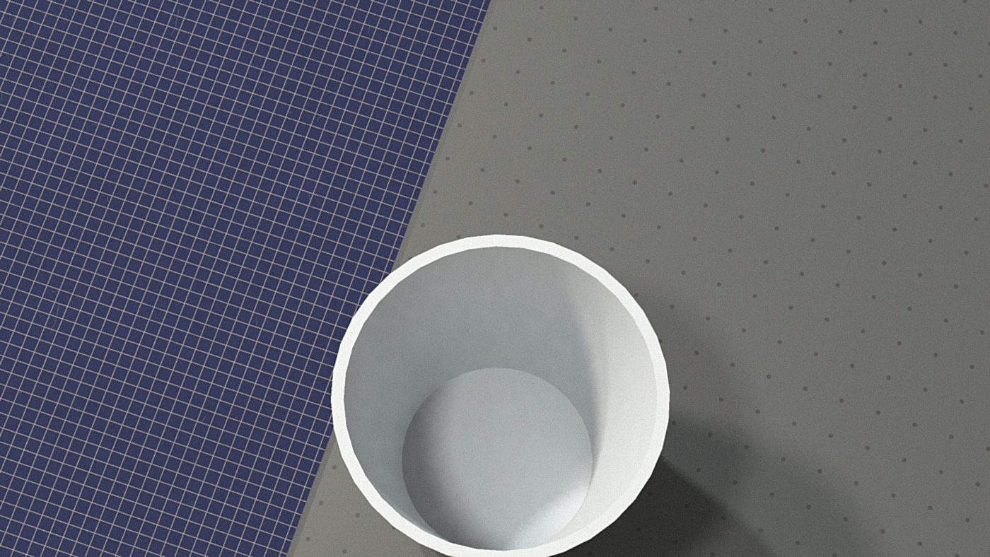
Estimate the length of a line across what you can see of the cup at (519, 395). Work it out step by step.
Physical size: about 8.2 cm
Opposite edges: (332, 395), (669, 395)
Size in pixels = 669 - 332 = 337 px
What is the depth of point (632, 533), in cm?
68.1
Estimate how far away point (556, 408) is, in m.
0.686
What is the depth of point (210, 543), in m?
1.484
